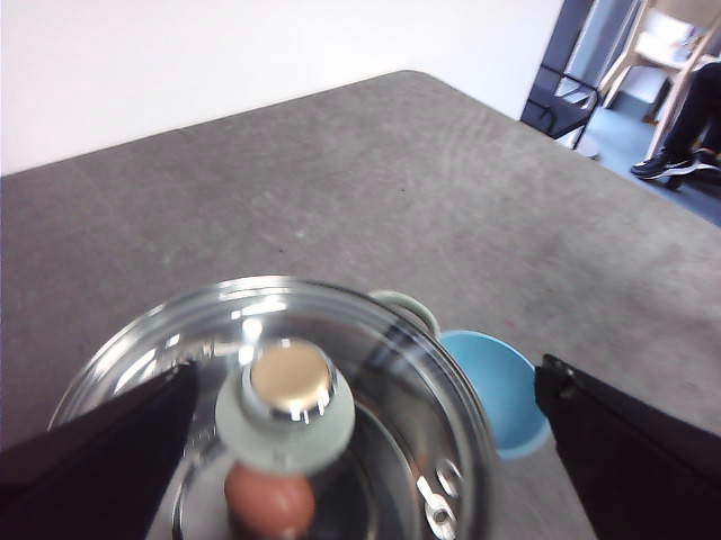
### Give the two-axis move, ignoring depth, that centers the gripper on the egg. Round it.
left 6 centimetres and down 17 centimetres

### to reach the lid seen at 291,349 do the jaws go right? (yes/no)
no

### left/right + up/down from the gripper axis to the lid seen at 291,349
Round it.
left 4 centimetres and down 6 centimetres

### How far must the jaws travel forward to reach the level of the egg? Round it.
about 13 centimetres

